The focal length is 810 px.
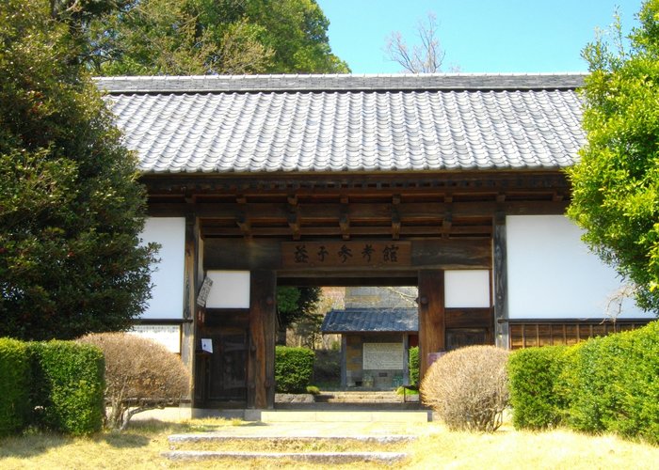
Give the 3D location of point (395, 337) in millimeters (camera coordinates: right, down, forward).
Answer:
(2902, 4507, 35250)

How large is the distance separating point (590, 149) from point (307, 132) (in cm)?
609

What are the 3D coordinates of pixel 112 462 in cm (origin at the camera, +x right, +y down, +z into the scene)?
(-198, 208, 735)

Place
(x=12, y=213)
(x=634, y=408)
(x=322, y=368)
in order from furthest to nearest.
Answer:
(x=322, y=368) → (x=12, y=213) → (x=634, y=408)

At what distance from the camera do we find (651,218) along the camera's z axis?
7.71m

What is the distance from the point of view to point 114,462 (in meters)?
7.38

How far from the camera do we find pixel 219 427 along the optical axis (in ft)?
34.8

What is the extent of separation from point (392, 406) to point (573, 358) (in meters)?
7.46

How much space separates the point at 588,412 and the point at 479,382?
1.40 meters

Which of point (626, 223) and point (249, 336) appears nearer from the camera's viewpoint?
point (626, 223)

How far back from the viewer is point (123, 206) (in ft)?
29.9

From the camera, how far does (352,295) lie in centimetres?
3981

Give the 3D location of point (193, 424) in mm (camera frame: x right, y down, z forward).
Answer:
(-1795, 2504, 10641)

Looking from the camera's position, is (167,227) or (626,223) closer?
(626,223)

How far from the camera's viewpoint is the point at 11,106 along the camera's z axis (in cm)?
830

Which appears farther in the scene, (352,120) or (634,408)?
(352,120)

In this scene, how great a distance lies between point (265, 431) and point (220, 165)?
3945 millimetres

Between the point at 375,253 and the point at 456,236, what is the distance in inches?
54.0

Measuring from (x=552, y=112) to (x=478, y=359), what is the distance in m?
6.95

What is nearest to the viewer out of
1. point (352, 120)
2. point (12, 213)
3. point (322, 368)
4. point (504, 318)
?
point (12, 213)

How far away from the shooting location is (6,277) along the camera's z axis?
25.5ft

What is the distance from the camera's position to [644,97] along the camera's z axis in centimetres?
797

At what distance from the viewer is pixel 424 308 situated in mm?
13266
